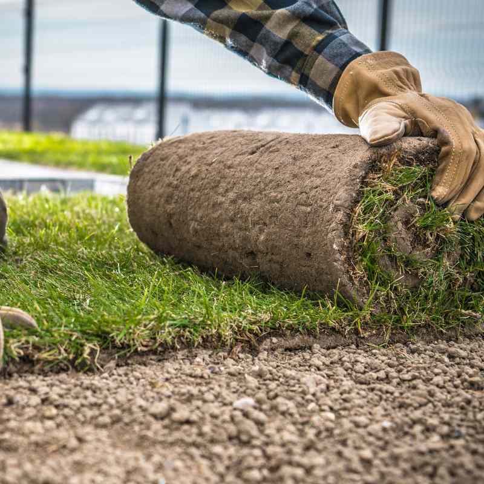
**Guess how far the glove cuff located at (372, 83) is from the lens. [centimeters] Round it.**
Depth: 133 centimeters.

